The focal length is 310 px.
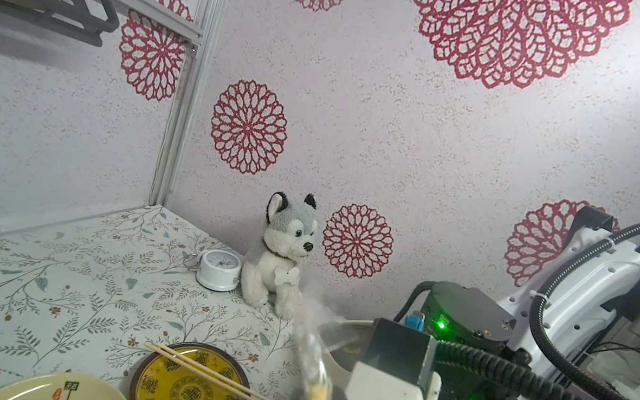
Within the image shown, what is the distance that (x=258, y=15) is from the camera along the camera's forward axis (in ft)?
2.419

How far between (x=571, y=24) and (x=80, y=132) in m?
0.922

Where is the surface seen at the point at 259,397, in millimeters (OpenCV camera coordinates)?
(-85, 259, 417)

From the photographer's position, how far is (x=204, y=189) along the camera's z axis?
83.3cm

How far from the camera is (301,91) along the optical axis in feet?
2.392

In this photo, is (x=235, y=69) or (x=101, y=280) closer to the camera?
(x=101, y=280)

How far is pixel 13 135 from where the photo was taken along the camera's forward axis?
51.9 centimetres

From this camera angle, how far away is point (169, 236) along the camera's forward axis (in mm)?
720

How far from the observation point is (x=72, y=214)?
0.653 meters

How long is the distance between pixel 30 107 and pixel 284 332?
0.556m

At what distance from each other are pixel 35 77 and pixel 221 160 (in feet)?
1.190

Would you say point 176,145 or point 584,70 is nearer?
point 584,70

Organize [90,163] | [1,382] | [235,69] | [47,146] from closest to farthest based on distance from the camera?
[1,382], [47,146], [90,163], [235,69]

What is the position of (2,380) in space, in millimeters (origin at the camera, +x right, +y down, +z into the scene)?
(-348, 186, 332)

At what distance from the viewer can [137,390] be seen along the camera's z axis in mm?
376

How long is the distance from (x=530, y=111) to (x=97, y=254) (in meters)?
0.843

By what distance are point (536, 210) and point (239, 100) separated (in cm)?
69.1

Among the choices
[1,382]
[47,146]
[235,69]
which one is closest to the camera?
[1,382]

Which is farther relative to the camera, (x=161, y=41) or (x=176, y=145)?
(x=176, y=145)

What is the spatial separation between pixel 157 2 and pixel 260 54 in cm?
21.4

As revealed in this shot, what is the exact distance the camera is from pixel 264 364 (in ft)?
1.653

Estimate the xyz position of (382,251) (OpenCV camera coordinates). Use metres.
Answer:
(0.143, 0.115, 0.718)

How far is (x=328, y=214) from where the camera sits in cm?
74.6
